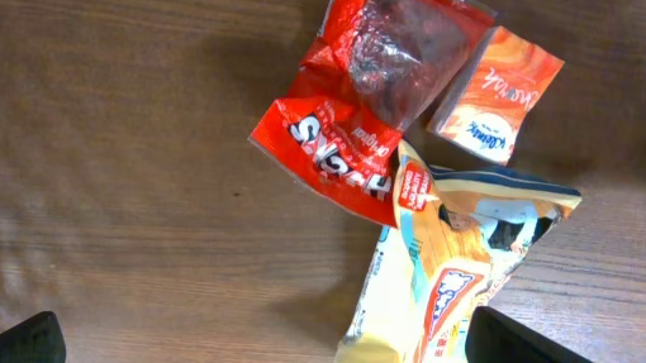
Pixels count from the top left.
<question>Would the yellow snack bag at pixel (476, 215) be right of centre in a horizontally flipped copy of this image?</question>
<answer>no</answer>
<question>Scanning the gripper left-to-right across the camera view, does it line up with the orange packet at pixel (499, 85) before or after crossing where it is now?</question>
<answer>after</answer>
